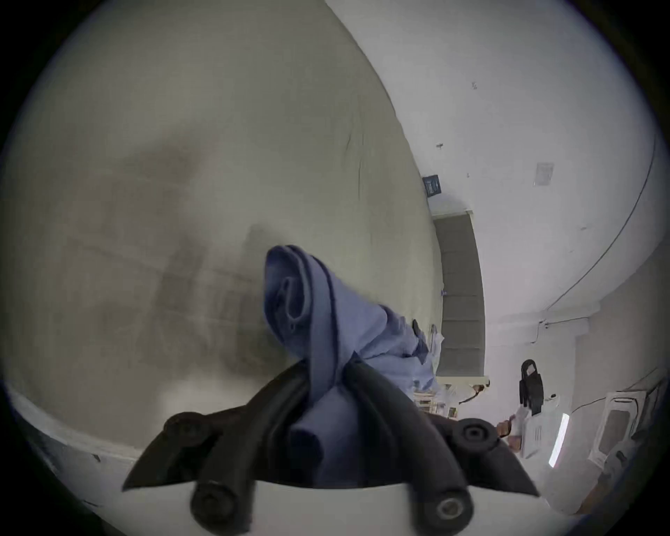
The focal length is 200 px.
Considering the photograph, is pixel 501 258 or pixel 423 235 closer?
pixel 423 235

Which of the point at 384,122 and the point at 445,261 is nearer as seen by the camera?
the point at 384,122

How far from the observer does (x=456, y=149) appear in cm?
90.1

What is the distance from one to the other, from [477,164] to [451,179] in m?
0.23

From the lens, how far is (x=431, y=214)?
1.29 m

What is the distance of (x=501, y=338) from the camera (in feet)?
12.80

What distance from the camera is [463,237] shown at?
1.20 metres

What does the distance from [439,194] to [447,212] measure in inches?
7.24

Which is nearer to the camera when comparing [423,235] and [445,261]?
[423,235]

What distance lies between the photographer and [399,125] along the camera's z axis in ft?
2.60

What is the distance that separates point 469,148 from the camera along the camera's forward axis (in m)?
0.86

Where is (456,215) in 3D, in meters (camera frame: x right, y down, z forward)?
(0.926, -0.411, 1.299)

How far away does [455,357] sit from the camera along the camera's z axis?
2.987 ft

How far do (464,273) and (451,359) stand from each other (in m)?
0.54

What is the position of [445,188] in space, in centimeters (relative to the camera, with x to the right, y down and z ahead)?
(78.2, -57.1, 119.7)

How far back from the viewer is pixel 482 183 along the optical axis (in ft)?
3.44

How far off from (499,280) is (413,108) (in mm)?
2397
